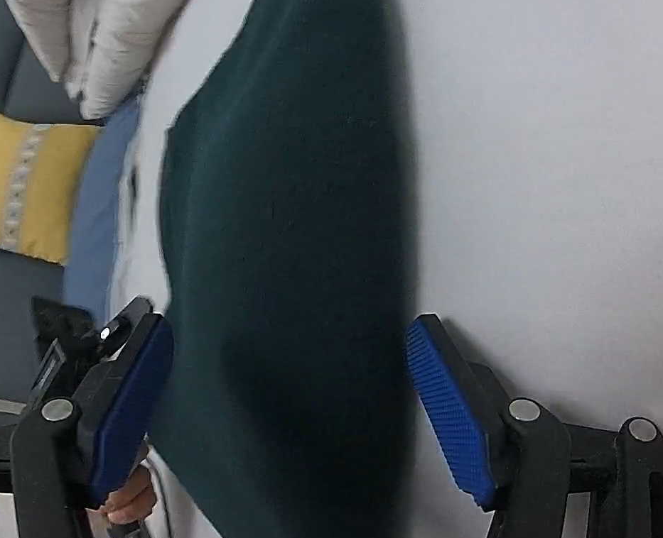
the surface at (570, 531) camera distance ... 7.6 cm
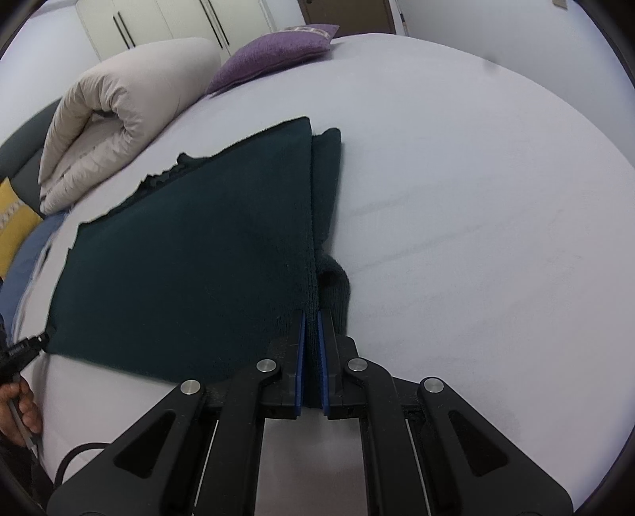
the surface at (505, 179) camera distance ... 14.9 cm
